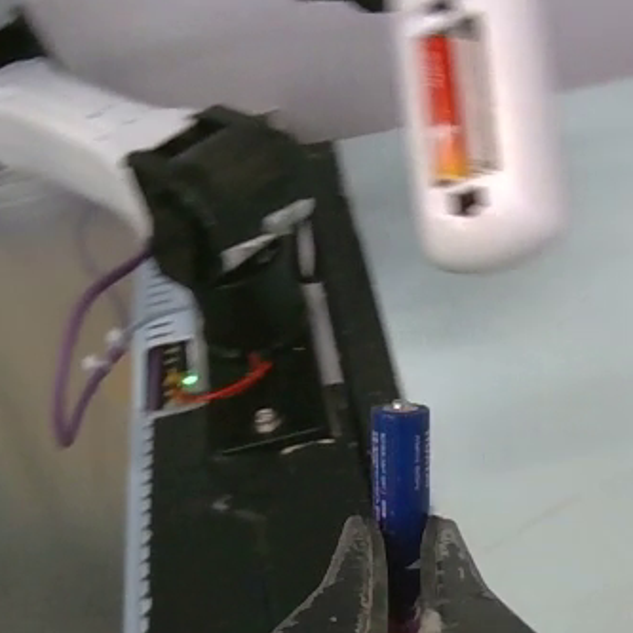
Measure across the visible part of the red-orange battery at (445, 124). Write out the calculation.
Physical span ≈ 4.1 cm
Edges: (434, 35), (453, 182)
Apparent span = √((453 − 434)² + (182 − 35)²) = 148 px
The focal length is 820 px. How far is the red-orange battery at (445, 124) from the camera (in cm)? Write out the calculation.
Depth = focal length × physical span / apparent span = 820 × 4.1 / 148 = 22.7 cm
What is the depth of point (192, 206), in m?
0.40
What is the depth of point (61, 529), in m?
0.44
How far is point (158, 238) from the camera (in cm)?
42.6
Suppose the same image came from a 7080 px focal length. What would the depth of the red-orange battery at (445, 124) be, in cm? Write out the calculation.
Depth = focal length × physical span / apparent span = 7080 × 4.1 / 148 = 196.1 cm
